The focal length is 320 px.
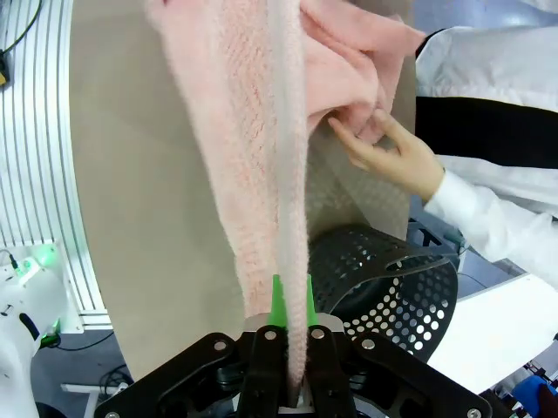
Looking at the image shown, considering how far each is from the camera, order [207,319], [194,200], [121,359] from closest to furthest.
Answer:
[194,200] → [207,319] → [121,359]

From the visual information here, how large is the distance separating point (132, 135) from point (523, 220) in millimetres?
592

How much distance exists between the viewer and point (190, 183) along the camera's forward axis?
479mm

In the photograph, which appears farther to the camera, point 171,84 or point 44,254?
point 44,254

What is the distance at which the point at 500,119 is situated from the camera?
36.9 centimetres

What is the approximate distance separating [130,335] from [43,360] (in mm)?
1635

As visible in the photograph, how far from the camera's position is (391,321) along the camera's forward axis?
21.74 inches

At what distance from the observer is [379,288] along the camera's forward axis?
1.981 ft

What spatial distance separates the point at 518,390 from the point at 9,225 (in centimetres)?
304.5

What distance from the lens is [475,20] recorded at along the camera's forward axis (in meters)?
1.408

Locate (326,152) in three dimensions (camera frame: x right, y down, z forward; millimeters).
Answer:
(78, -103, 517)

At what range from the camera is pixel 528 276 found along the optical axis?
818mm

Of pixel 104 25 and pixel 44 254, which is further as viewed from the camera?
pixel 44 254

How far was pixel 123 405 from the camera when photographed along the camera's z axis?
0.218 ft

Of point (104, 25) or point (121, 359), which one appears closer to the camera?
point (104, 25)

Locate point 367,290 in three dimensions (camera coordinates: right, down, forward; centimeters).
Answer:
(17.8, 15.5, 61.6)

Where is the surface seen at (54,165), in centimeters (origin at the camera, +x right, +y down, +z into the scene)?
(-46.8, -10.1, 53.1)

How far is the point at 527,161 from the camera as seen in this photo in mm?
345

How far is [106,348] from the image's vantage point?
4.894ft

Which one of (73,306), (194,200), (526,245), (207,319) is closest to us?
(526,245)

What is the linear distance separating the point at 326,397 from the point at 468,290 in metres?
2.263

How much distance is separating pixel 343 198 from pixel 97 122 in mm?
430

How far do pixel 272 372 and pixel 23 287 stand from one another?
66.2 centimetres
